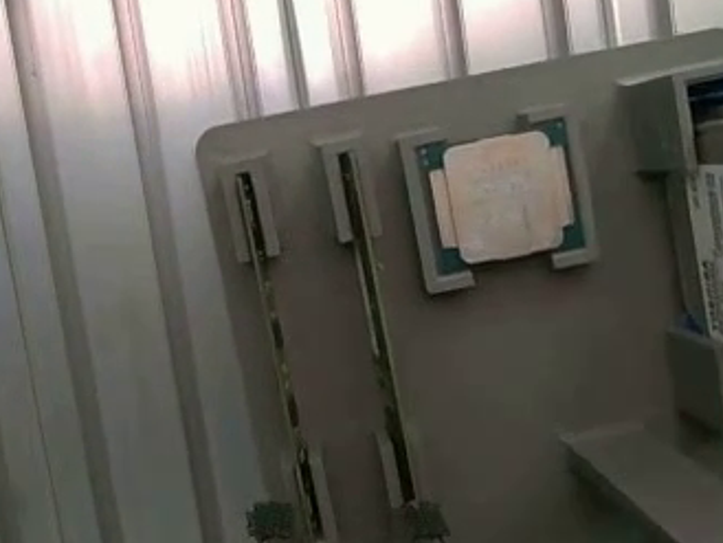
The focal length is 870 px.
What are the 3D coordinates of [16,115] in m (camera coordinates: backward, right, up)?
(-0.314, -0.129, 0.059)

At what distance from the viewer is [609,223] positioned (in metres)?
0.327

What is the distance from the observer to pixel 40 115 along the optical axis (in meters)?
0.316

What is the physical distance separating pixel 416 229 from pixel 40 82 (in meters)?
0.150

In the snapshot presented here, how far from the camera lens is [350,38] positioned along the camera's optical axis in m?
0.322

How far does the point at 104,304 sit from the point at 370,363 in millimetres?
103

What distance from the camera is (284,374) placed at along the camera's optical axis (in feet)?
1.042

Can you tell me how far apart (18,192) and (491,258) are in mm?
176

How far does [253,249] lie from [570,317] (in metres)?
0.122

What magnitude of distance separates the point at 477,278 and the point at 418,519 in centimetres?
18.9

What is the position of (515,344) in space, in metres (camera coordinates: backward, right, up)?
(-0.328, 0.057, -0.027)

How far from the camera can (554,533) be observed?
33.7cm

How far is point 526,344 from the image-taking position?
329 mm

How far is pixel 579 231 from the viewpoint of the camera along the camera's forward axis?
12.44 inches

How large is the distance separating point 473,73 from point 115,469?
0.202 meters

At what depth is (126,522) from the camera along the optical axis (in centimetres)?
33.0

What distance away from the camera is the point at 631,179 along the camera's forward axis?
0.327m

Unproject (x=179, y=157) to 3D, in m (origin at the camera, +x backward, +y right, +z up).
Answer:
(-0.319, -0.068, 0.043)

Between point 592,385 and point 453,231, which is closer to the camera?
point 453,231
